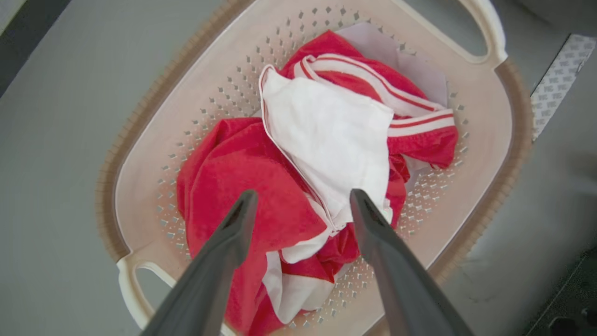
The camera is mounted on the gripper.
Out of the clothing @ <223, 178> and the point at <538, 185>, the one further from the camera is the point at <538, 185>.
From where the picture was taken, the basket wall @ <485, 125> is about 16.8 cm away.
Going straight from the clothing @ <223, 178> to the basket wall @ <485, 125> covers 21.0 cm.
